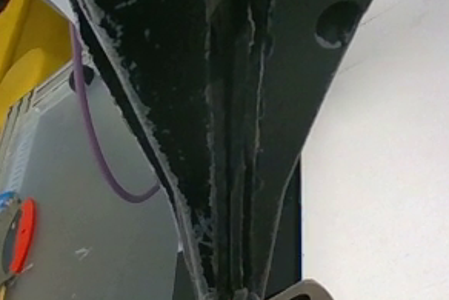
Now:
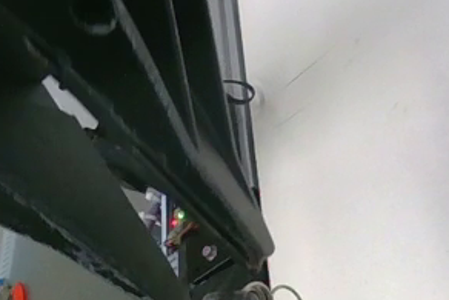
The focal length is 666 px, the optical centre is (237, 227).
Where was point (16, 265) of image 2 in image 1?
[27, 180]
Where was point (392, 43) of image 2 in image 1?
out of view
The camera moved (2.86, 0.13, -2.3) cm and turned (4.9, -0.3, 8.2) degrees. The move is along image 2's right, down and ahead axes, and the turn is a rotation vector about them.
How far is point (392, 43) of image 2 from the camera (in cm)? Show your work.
Same point in image 1: out of view, so can't triangulate
Estimated depth ≈ 52.0 cm
